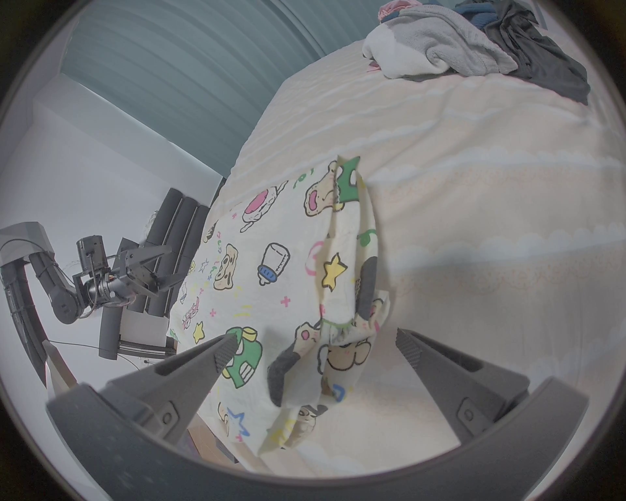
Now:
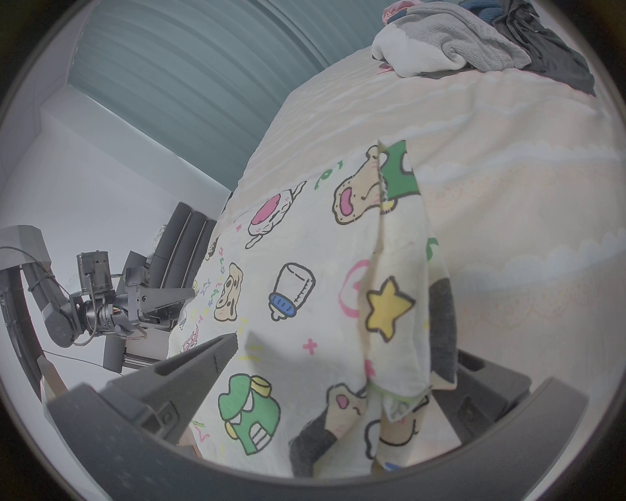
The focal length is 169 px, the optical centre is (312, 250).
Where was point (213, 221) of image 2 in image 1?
[205, 207]
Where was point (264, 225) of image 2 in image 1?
[255, 214]
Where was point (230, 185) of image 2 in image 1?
[222, 171]
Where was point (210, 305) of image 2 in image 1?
[209, 279]
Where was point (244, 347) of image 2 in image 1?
[238, 307]
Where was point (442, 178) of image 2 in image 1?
[397, 178]
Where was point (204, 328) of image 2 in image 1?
[205, 298]
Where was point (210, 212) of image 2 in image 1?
[201, 197]
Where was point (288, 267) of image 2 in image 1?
[271, 246]
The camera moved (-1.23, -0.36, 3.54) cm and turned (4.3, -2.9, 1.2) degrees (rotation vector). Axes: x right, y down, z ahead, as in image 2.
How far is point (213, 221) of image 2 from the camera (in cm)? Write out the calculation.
In image 1: (205, 207)
Lens distortion: too large to triangulate
Depth ≈ 169.4 cm
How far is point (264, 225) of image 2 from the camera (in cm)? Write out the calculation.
In image 1: (255, 214)
Lens distortion: small
Corrected for the turn = (255, 214) rotated by (-4.3, 2.9, -1.2) degrees = (264, 229)
Parallax in y = 229 - 225 = 4 px, too small to triangulate
Depth ≈ 12.3 cm
